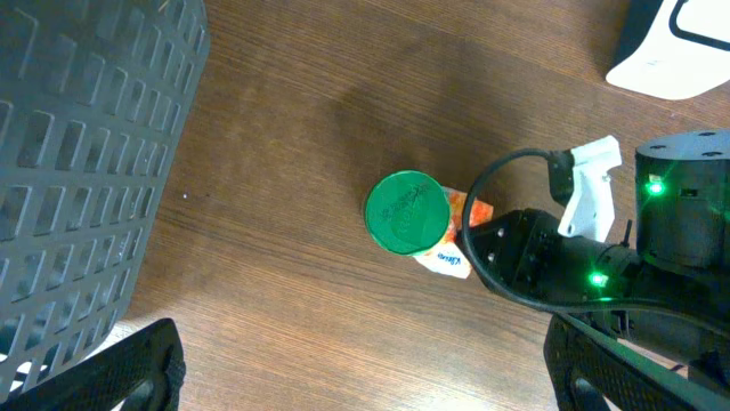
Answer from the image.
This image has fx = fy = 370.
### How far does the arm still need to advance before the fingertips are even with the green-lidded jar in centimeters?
Only counting the approach direction, the green-lidded jar is forward of the fingertip plane by 18.6 cm.

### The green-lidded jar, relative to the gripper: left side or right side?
The green-lidded jar is positioned to the gripper's right.

